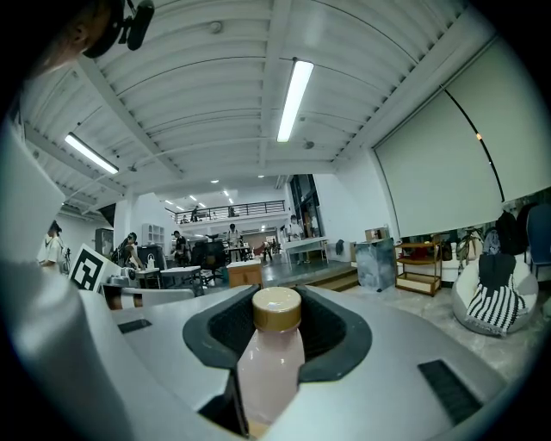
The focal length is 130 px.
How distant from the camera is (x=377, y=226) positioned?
7.116 feet

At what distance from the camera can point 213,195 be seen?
5640 millimetres

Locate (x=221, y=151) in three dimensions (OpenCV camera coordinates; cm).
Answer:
(-111.2, -133.0, 222.8)

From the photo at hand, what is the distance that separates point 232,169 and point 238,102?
1540 millimetres

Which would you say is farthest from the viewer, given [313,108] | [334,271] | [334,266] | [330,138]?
[334,266]

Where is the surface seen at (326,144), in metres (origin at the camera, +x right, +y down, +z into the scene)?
(1.065, -1.657, 2.517)

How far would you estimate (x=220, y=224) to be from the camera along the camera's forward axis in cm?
559.1

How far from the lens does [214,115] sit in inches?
56.76

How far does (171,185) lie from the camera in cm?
254.2

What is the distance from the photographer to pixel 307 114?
1.708 metres

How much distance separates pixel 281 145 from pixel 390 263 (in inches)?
116.68

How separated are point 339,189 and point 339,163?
71.6 centimetres

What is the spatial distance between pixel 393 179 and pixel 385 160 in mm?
417

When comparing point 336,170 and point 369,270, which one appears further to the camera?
point 336,170

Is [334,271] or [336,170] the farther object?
[336,170]

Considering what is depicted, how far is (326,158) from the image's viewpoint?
3.056 metres

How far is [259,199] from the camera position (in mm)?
5863
